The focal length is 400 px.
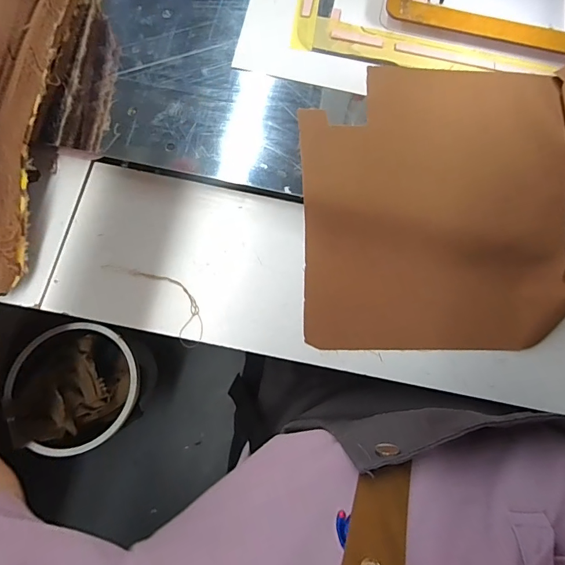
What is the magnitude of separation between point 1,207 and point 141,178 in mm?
116

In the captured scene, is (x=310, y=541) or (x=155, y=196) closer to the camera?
(x=310, y=541)

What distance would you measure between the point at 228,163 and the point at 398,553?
0.33 m

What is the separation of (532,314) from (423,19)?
0.32 m

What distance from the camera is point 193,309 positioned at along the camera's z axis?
38.9 cm

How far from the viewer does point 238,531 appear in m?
0.23

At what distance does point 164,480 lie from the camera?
1.18 metres

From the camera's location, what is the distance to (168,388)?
3.901 feet

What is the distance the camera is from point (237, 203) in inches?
15.65

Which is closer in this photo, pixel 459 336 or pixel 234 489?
pixel 234 489

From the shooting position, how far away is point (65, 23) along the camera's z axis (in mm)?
396

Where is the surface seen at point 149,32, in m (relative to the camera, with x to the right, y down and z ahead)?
(-0.139, -0.263, 0.401)

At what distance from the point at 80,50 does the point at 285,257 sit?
318 millimetres

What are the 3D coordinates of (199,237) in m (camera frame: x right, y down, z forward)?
(-0.080, -0.047, 0.396)

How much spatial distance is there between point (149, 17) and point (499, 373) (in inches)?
19.82

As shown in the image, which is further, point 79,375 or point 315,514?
point 79,375

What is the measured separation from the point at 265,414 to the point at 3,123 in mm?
386

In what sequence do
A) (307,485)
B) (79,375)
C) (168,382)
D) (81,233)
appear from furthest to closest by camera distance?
(168,382) > (79,375) > (81,233) > (307,485)

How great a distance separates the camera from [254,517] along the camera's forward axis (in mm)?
238

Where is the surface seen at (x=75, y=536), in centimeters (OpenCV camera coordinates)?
(-10.2, 12.5, 22.8)

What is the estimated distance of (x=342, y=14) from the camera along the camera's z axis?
401mm

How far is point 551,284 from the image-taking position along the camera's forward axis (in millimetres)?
358

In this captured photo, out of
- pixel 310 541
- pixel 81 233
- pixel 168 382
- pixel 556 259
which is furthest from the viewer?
pixel 168 382
